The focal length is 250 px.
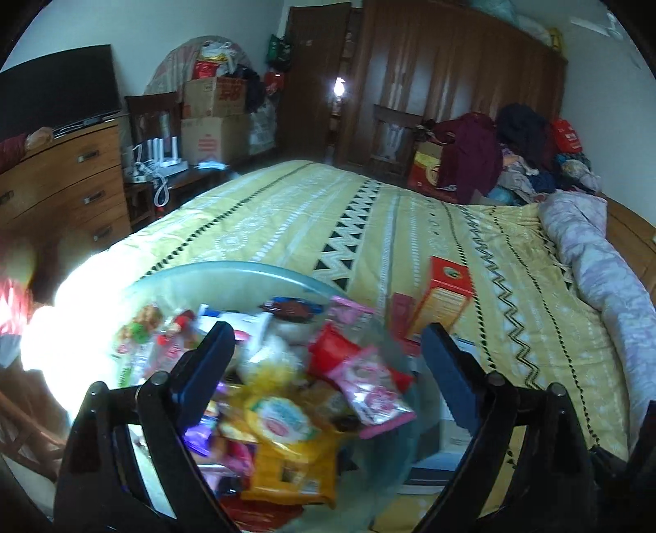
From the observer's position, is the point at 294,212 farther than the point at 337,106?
No

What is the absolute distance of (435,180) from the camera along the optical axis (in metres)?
1.563

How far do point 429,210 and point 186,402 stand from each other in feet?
3.744

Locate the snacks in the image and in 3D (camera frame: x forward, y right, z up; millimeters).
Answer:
(287, 409), at (164, -28, -112)

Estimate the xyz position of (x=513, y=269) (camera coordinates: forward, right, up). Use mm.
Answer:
(744, 707, -33)

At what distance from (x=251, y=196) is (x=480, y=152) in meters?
1.473

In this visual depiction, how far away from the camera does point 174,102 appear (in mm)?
1209

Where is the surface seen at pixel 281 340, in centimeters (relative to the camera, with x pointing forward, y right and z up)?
(24.5, -4.3, -8.2)

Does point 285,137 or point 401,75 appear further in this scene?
point 285,137

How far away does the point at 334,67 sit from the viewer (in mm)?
1856

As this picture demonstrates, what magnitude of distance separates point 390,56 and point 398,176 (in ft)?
3.470

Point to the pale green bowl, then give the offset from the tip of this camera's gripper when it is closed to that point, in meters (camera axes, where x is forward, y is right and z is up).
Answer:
(228, 268), offset (0.204, -0.133, 0.023)

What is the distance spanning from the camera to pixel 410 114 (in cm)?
170.1

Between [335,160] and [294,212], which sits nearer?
[294,212]

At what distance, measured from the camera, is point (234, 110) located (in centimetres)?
144.0

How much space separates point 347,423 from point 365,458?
0.055m

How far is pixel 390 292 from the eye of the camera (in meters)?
0.538

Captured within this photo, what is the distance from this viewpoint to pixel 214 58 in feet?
3.844

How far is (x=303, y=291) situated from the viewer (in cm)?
33.8
